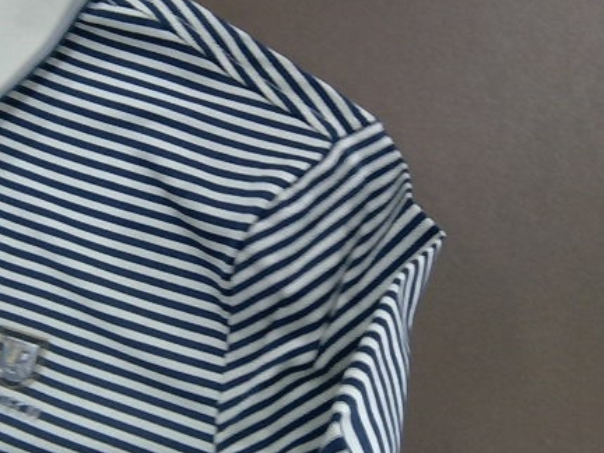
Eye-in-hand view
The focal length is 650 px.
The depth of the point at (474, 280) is 9.3 in.
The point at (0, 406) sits 9.1 in from the camera.
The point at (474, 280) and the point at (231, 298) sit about 3.4 in from each other.
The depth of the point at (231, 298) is 9.2 in.
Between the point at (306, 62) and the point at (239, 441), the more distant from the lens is the point at (306, 62).
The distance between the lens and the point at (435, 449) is 8.9 in.
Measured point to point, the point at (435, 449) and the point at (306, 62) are 5.9 in apart.
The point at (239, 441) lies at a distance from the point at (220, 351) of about 1.3 in.
